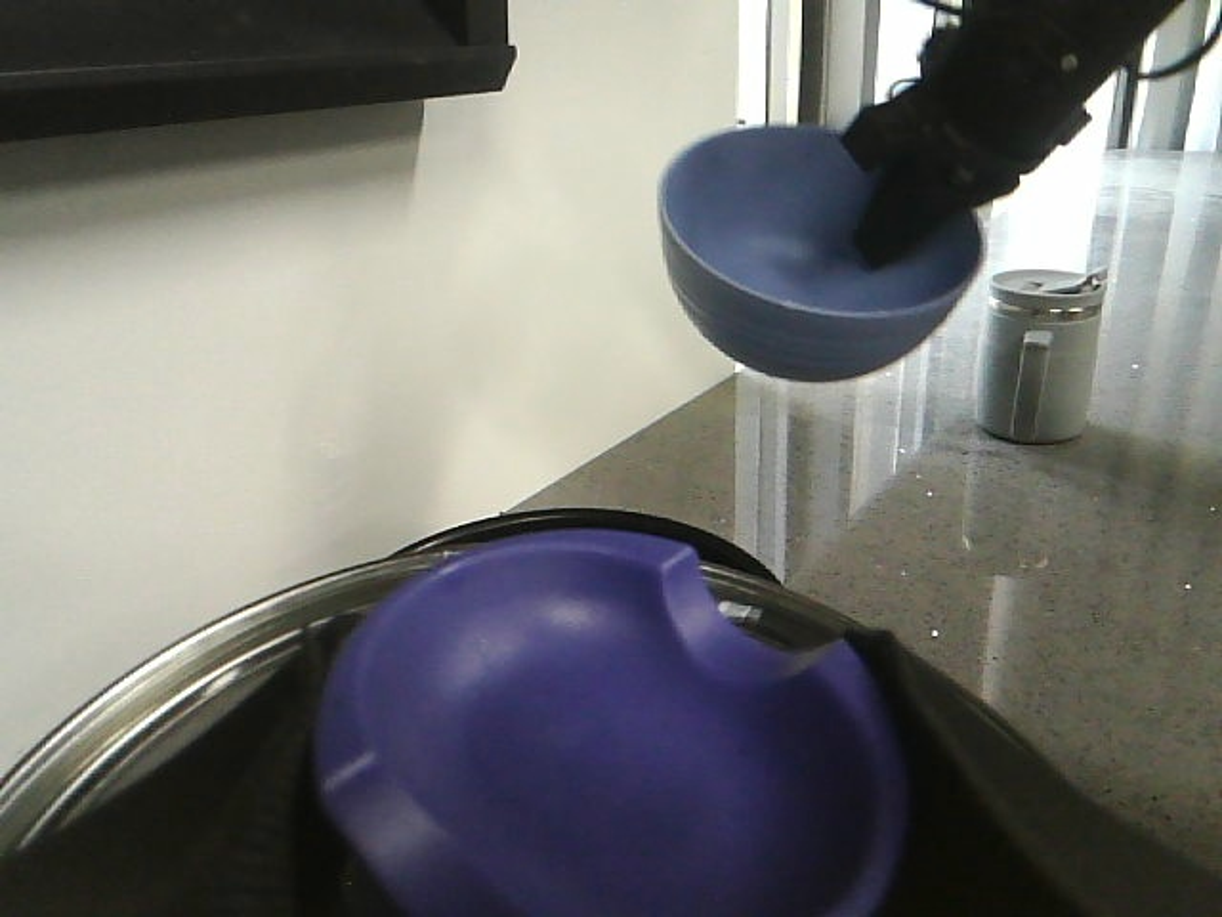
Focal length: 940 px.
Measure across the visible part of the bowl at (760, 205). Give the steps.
Physical size ≈ 13.9 cm
Edge pixels: (665, 175), (931, 333)
Size in pixels = √((931 - 665)² + (333 - 175)²) = 309 px
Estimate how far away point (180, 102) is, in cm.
38.0
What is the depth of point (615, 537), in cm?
10.8
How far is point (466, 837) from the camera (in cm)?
8.1
